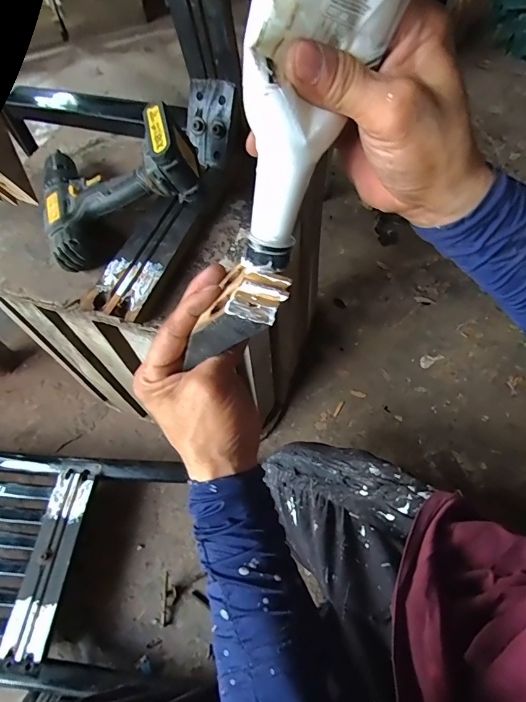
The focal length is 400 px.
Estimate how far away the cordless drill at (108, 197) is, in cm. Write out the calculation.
Edges: (44, 229), (184, 135)
True size ≈ 21.1 cm
Size in the image = √((184 - 44)² + (229 - 135)²) = 169 px
Depth = focal length · true size / size in the image = 400 · 21.1 / 169 = 49.9 cm
